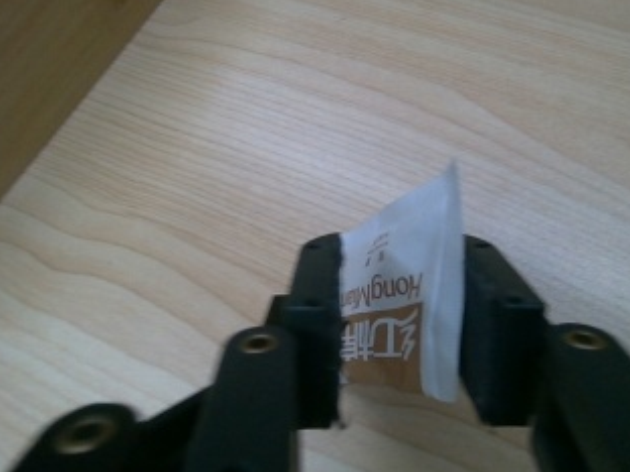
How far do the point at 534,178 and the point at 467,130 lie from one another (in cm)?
3.0

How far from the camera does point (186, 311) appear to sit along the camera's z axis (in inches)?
6.24

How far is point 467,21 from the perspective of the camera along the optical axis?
17.4 cm

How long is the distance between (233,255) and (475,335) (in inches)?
4.06

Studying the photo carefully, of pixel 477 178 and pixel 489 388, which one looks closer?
pixel 489 388

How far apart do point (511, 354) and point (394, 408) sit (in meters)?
0.07

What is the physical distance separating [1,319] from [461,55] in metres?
0.20

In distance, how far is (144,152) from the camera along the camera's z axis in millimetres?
190

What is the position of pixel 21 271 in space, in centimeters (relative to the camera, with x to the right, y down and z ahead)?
(-11.4, 1.4, 18.3)

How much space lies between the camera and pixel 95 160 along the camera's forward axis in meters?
0.20

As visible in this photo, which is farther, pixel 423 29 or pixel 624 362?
pixel 423 29

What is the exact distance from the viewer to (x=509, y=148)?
0.492ft

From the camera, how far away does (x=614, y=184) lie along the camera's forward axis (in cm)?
13.6

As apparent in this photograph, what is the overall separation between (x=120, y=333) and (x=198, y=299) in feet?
0.10

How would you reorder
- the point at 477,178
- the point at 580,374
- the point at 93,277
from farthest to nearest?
1. the point at 93,277
2. the point at 477,178
3. the point at 580,374

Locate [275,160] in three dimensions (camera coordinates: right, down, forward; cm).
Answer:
(-1.5, -2.9, 17.2)

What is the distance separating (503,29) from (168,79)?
14.4cm

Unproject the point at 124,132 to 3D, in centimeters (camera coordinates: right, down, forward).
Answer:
(-8.1, -4.5, 19.7)

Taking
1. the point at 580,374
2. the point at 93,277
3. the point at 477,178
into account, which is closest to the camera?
the point at 580,374

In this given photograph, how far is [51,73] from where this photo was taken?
194 millimetres

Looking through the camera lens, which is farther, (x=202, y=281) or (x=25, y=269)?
(x=25, y=269)

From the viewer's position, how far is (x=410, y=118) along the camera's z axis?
0.539 feet

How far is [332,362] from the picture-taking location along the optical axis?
0.07 m
